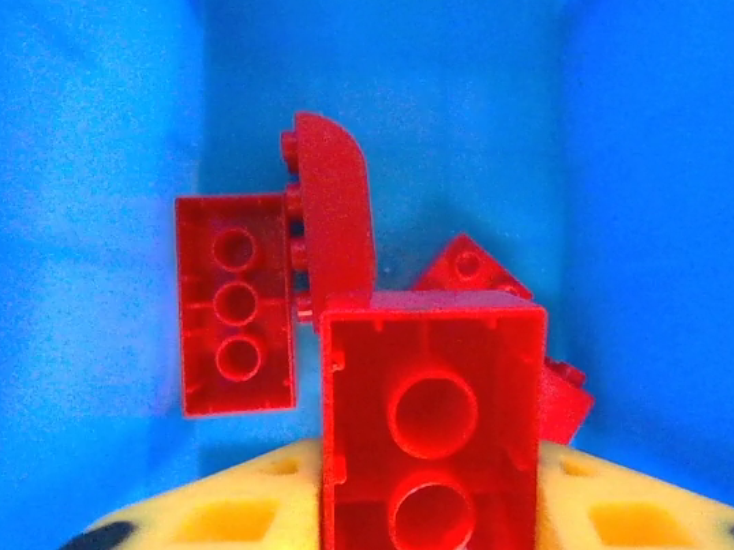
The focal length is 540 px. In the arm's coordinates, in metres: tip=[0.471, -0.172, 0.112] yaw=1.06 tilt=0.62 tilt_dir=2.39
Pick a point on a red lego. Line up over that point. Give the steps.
Red lego: pixel (433, 448)
Spot straight below the gripper: (427, 436)
Offset right in the image: about -0.002 m
Offset up in the image: about 0.002 m
Image right, in the arm's axes = (cos(yaw), sin(yaw)) = (cos(1.06), sin(1.06)) = (0.489, 0.872)
Image up, in the arm's axes = (-sin(yaw), cos(yaw)) = (-0.872, 0.489)
Move = offset right * image right + offset up * image up = -0.002 * (0.489, 0.872) + 0.002 * (-0.872, 0.489) = (-0.003, -0.001) m
Target = tip + move = (0.471, -0.172) + (-0.003, -0.001) = (0.468, -0.173) m
Length of the move = sqrt((-0.003)^2 + (-0.001)^2) = 0.003 m
Lined up before the move (within 0.02 m)? 0.003 < 0.02, so yes
